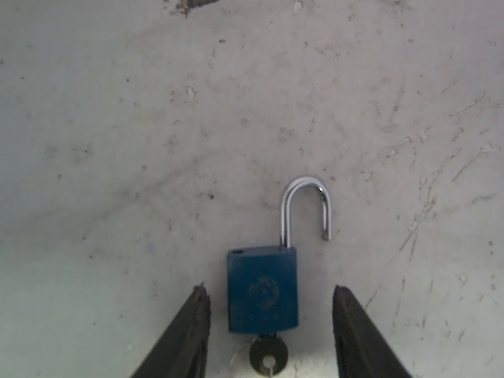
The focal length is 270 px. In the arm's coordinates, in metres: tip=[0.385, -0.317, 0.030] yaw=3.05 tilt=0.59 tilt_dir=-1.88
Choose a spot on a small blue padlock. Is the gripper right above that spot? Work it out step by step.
Small blue padlock: pixel (261, 267)
Going straight down, the gripper lands at: (272, 306)
Offset right in the image: about -0.004 m
Offset up in the image: about 0.013 m
Image right, in the arm's axes = (cos(yaw), sin(yaw)) = (cos(3.05), sin(3.05)) = (-0.996, 0.091)
Image up, in the arm's axes = (-sin(yaw), cos(yaw)) = (-0.091, -0.996)
Move = offset right * image right + offset up * image up = -0.004 * (-0.996, 0.091) + 0.013 * (-0.091, -0.996) = (0.003, -0.013) m
Goal = tip + move = (0.385, -0.317) + (0.003, -0.013) = (0.388, -0.330) m
Length of the move = sqrt(0.003^2 + (-0.013)^2) = 0.013 m
Lined up (within 0.02 m)? 0.013 < 0.02, so yes
